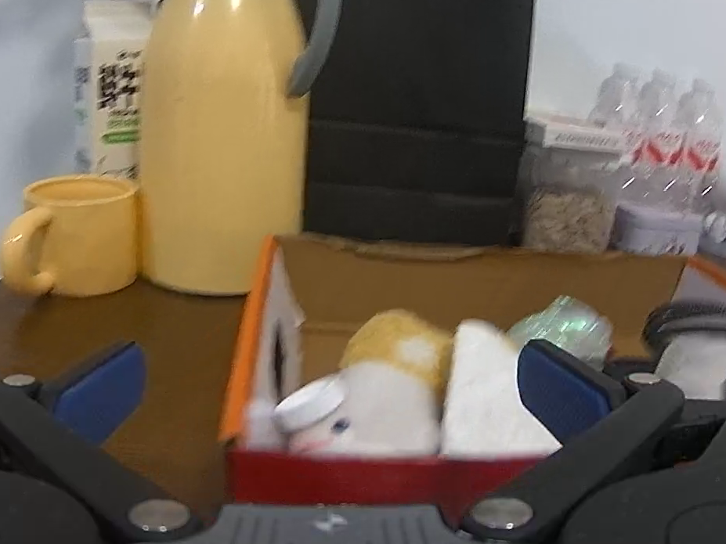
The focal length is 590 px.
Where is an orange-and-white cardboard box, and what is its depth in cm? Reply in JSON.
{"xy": [316, 286], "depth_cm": 39.3}
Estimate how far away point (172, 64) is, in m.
0.415
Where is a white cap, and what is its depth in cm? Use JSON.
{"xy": [312, 403], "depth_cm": 23.0}
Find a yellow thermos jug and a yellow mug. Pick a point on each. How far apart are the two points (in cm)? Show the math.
Yellow thermos jug: pixel (233, 67), depth ~ 41.4 cm
Yellow mug: pixel (72, 244), depth ~ 40.8 cm
Gap across the image ~ 17.9 cm
Depth gap = 41.4 - 40.8 = 0.6 cm
Total distance = sqrt(gap across the image**2 + depth gap**2) = sqrt(17.9**2 + 0.6**2) = 17.9 cm
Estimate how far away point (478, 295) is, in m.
0.399
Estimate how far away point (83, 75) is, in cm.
49.9
